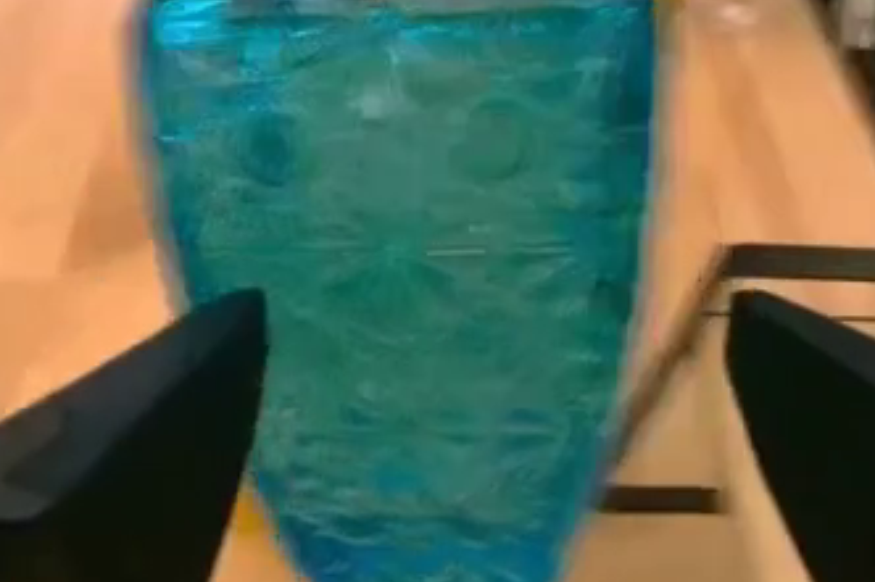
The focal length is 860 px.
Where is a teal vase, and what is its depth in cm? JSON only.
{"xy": [396, 46], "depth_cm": 10.0}
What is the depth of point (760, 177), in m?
0.503
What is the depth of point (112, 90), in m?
0.515
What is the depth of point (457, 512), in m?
0.133
